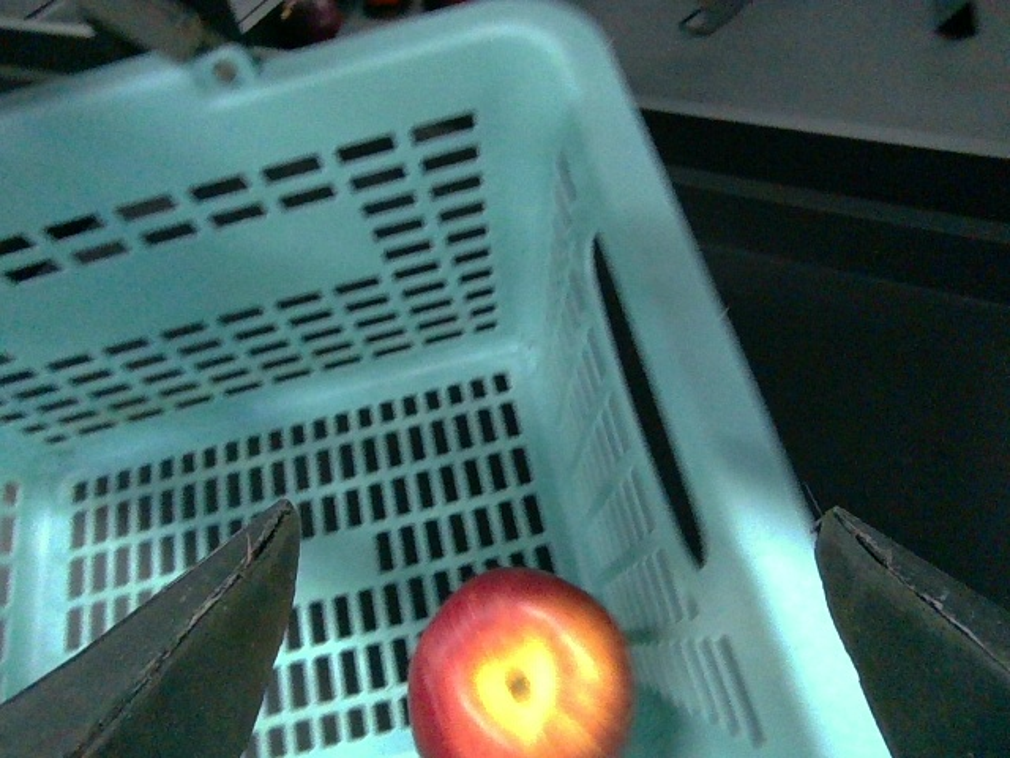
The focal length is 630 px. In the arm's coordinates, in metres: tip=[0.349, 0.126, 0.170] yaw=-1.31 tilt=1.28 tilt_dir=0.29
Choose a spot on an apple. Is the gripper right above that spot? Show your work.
Apple: pixel (521, 671)
Spot straight below the gripper: (561, 744)
Error right in the picture ≈ -0.012 m
Error up in the picture ≈ 0.021 m
Picture right, in the arm's axes = (cos(yaw), sin(yaw)) = (cos(-1.31), sin(-1.31)) = (0.258, -0.966)
Picture up, in the arm's axes = (-sin(yaw), cos(yaw)) = (0.966, 0.258)
Move = error right × picture right + error up × picture up = -0.012 × (0.258, -0.966) + 0.021 × (0.966, 0.258) = (0.017, 0.017) m
Goal = tip + move = (0.349, 0.126) + (0.017, 0.017) = (0.366, 0.143) m
Distance to move = √(0.017² + 0.017²) = 0.024 m
Lined up (within 0.02 m)? 0.024 ≥ 0.02, so no
